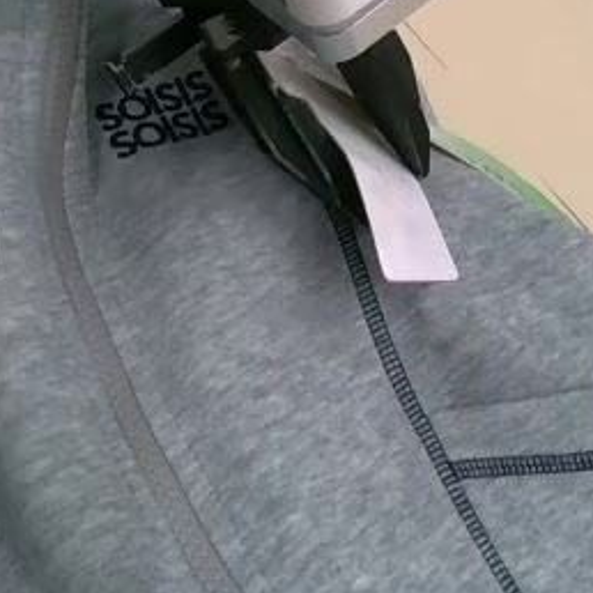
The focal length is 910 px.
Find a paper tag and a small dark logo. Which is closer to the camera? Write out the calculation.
Paper tag: at (412, 247), depth ≈ 26.2 cm
Small dark logo: at (171, 113), depth ≈ 29.2 cm
Compare the depths: 26.2 < 29.2
Closer to the camera: paper tag
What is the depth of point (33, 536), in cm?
19.5
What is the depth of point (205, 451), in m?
0.218
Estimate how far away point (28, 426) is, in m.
0.208
